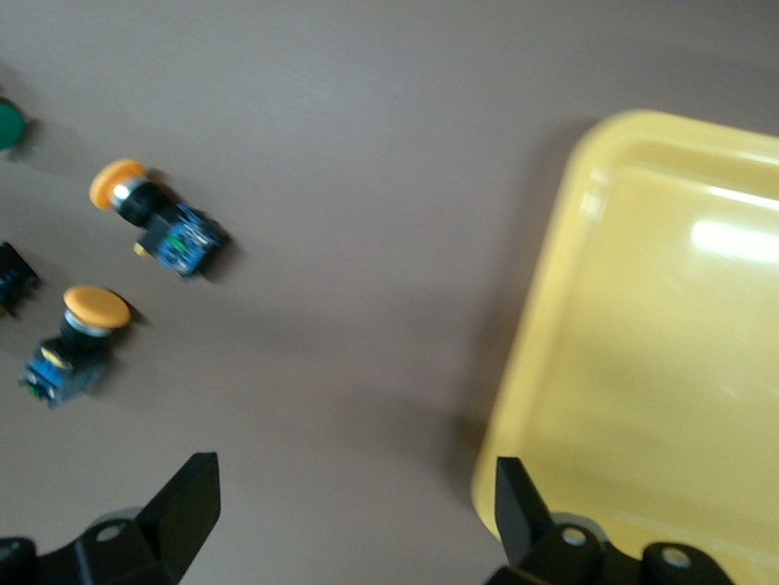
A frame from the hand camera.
Aim at the yellow button at (99, 307) image vertical direction	up
fingers to the yellow button at (99, 307) forward along the tool axis (centimeters)	15
gripper tip distance to the yellow tray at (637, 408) (centimeters)	21
end effector lateral offset to the yellow button at (99, 307) (centimeters)	18 left
